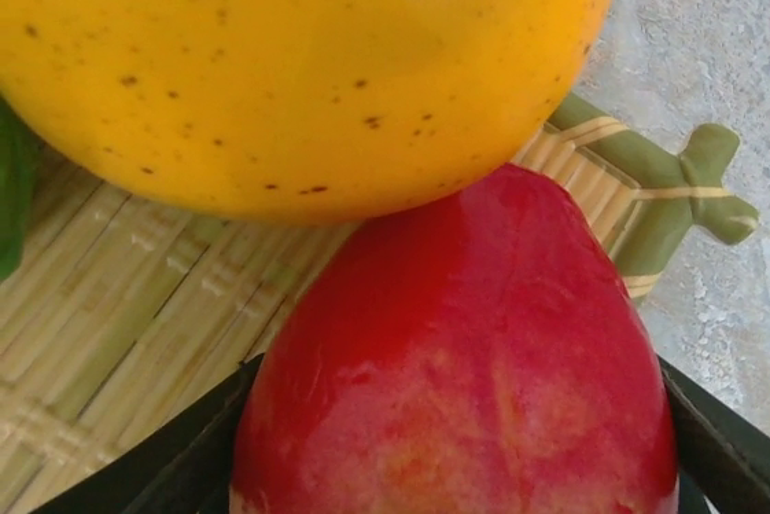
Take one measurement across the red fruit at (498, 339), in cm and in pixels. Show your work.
True span: about 5.2 cm
Opposite edges: (276, 339), (648, 339)
Apparent span = 648 - 276 = 372 px
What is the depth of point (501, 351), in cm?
6.6
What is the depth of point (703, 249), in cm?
13.7
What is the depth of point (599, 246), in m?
0.086
